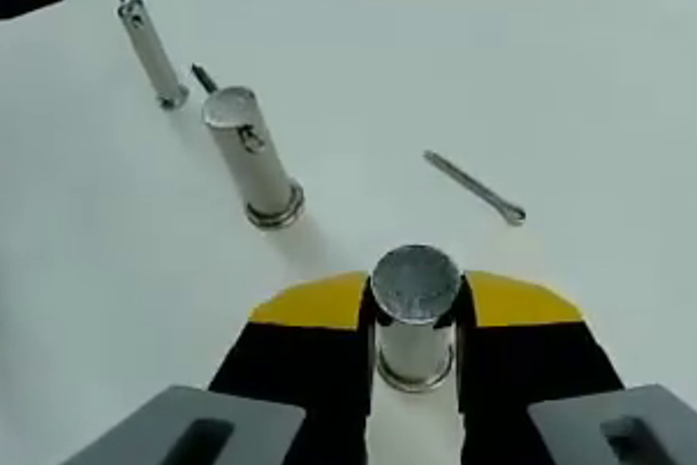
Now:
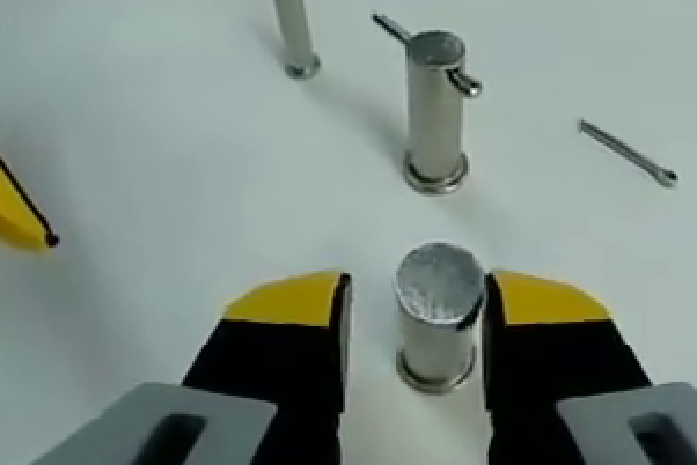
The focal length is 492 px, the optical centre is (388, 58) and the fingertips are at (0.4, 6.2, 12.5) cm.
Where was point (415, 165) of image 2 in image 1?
[250, 202]
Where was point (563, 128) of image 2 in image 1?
[413, 156]
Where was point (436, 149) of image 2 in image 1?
[267, 185]
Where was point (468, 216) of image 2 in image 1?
[295, 250]
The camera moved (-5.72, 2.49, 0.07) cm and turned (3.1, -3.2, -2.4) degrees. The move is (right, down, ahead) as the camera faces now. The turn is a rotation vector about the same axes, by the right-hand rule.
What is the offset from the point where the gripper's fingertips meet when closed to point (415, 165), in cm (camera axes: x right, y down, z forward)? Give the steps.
Match in image 1: (250, 202)
Lens distortion: small
Without the rotation = (250, 202) rotated by (-3.1, 3.2, 2.4) degrees = (271, 224)
Parallax in x = 271 − 415 = -144 px
Pixels from centre = 271 − 388 = -117 px
Depth = (focal length × move right − pixels from centre × move ahead) ÷ parallax = (492 × (-5.72) − (-117) × 0.07) ÷ (-144) = (-2814.24 − (-8.19)) ÷ (-144) = -2806.05 ÷ (-144) = 19.5 cm
Right of the camera = (x − centre x) × depth ÷ focal length = (415 − 388) × 19.5 ÷ 492 = 1.1 cm
Down from the camera = (y − centre y) × depth ÷ focal length = (165 − 58) × 19.5 ÷ 492 = 4.2 cm
From the fingertips = (right, down, depth) − fingertips = (1.1, 4.2, 19.5) − (0.4, 6.2, 12.5) = (0.7, -2.0, 7.0) cm
Between the fingers? no
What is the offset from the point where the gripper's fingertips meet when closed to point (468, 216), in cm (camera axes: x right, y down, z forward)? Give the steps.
Match in image 1: (295, 250)
Lens distortion: large, but it mostly cancels out here
Without the rotation = (295, 250) rotated by (-3.1, 3.2, 2.4) degrees = (313, 276)
Parallax in x = 313 − 468 = -155 px
Pixels from centre = 313 − 388 = -75 px
Depth = (focal length × move right − pixels from centre × move ahead) ÷ parallax = (492 × (-5.72) − (-75) × 0.07) ÷ (-155) = (-2814.24 − (-5.25)) ÷ (-155) = -2808.99 ÷ (-155) = 18.1 cm
Right of the camera ≈ 3.1 cm
Down from the camera ≈ 6.1 cm
From the fingertips = (right, down, depth) − fingertips = (3.1, 6.1, 18.1) − (0.4, 6.2, 12.5) = (2.7, -0.1, 5.6) cm
Between the fingers? no
